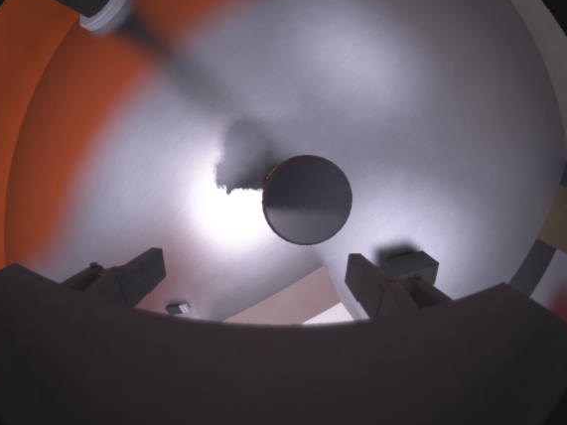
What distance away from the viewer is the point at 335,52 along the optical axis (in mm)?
181

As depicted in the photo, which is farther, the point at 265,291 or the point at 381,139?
the point at 265,291

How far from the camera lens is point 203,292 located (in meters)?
0.250

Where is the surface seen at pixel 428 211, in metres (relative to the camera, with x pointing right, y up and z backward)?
(0.188, 0.002, -0.233)

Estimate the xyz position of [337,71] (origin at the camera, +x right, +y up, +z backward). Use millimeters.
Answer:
(59, 149, -188)

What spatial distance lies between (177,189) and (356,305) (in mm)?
273

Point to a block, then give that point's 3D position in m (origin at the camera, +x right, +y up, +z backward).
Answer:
(413, 265), at (0.158, -0.064, -0.220)

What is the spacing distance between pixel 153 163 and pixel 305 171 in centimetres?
16.8

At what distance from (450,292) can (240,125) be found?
412 mm

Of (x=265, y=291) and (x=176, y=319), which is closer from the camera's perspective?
(x=176, y=319)

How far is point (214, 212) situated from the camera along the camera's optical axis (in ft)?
0.730

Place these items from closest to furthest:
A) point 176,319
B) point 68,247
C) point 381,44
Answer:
point 176,319, point 381,44, point 68,247

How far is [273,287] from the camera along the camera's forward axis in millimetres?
250

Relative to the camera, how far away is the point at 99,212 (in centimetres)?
21.6

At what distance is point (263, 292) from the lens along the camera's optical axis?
252 millimetres

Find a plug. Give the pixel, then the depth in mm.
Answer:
[177,309], 248 mm

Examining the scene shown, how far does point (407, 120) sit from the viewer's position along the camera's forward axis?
203mm

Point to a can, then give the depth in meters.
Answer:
(306, 200), 0.187 meters

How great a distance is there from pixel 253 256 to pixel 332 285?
93 millimetres

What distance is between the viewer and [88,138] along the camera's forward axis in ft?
0.617
